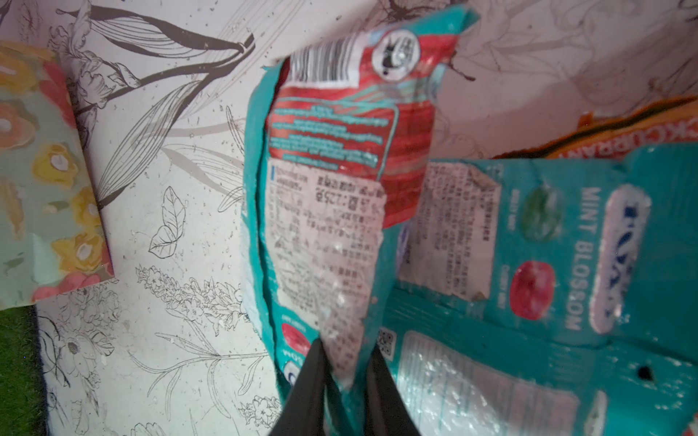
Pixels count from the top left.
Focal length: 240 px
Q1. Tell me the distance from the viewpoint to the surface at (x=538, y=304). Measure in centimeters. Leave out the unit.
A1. 7.9

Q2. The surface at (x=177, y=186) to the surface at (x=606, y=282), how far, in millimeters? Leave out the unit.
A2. 254

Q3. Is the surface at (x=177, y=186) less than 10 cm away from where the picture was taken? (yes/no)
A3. no

